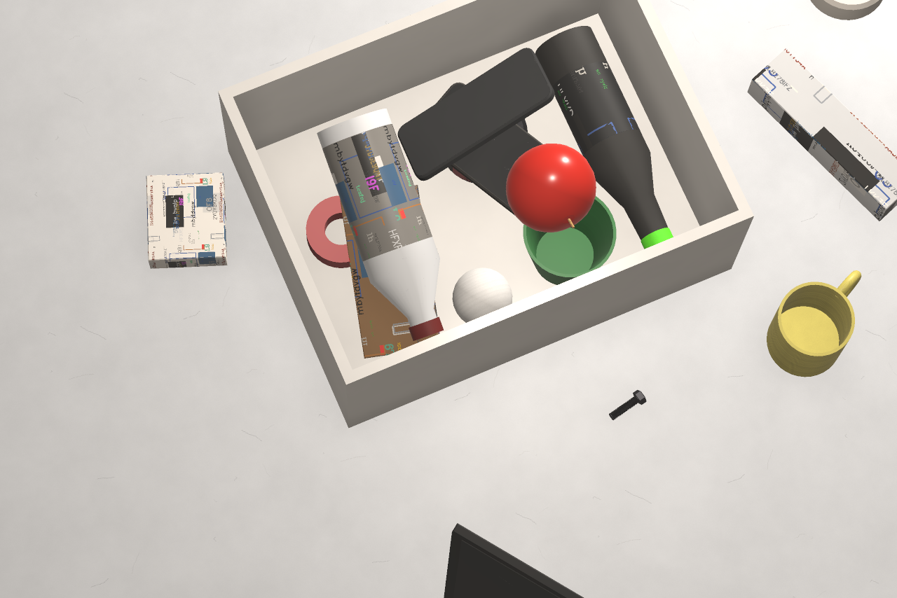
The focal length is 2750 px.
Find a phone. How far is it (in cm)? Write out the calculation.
Pixel: (475, 114)
Edge pixels: (407, 157), (543, 70)
Size in pixels = √((543 - 407)² + (157 - 70)²) = 161 px
Real size ≈ 15.0 cm
Distance from the camera = focal length · real size / size in pixels = 2750 · 15.0 / 161 = 256.2 cm
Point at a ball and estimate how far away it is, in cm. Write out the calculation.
Pixel: (481, 293)
Edge pixels: (453, 302), (506, 280)
Size in pixels = √((506 - 453)² + (302 - 280)²) = 57 px
Real size ≈ 5.4 cm
Distance from the camera = focal length · real size / size in pixels = 2750 · 5.4 / 57 = 260.5 cm
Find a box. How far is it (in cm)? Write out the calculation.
Pixel: (186, 220)
Edge pixels: (184, 174), (187, 266)
Size in pixels = √((187 - 184)² + (266 - 174)²) = 92 px
Real size ≈ 9.0 cm
Distance from the camera = focal length · real size / size in pixels = 2750 · 9.0 / 92 = 269.0 cm
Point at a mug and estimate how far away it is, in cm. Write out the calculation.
Pixel: (812, 326)
Edge pixels: (782, 301), (851, 335)
Size in pixels = √((851 - 782)² + (335 - 301)²) = 77 px
Real size ≈ 7.3 cm
Distance from the camera = focal length · real size / size in pixels = 2750 · 7.3 / 77 = 260.7 cm
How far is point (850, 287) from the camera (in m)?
2.571
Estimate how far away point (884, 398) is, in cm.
261.3
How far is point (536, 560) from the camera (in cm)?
256.3
